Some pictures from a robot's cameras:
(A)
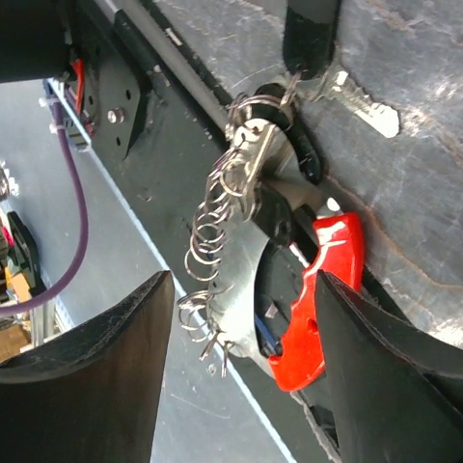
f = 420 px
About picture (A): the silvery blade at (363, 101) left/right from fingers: right: 4 cm
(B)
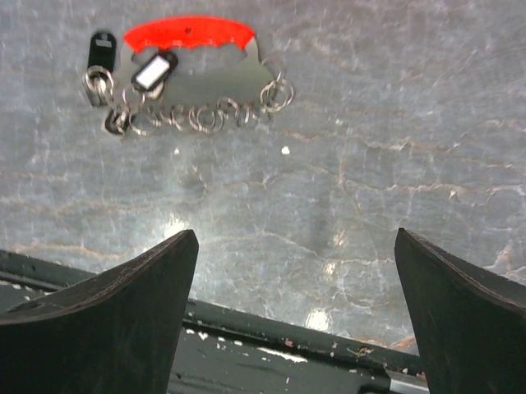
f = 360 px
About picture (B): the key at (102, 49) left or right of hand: left
